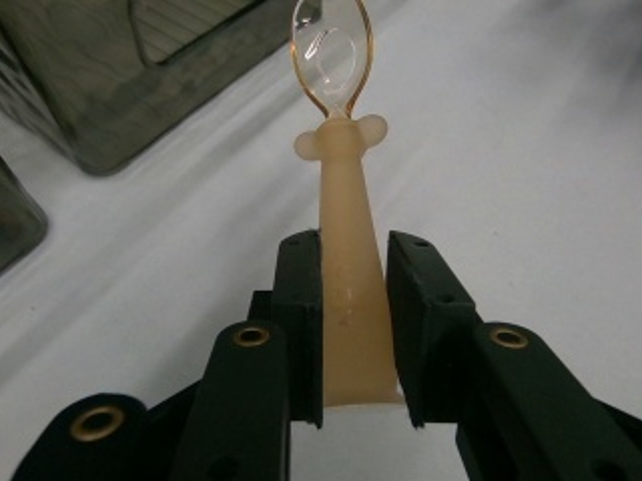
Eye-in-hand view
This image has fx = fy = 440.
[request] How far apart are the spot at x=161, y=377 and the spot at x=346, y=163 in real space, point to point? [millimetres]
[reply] Somewhere around 88 mm.
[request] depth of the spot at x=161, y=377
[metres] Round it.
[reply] Its depth is about 0.13 m.
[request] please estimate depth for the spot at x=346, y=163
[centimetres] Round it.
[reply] Somewhere near 10 cm.
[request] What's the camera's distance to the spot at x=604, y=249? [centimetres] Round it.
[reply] The depth is 17 cm.
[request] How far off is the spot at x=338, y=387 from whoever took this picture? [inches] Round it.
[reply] Estimated at 3 in.
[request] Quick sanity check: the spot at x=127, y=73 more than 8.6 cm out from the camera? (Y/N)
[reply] Y
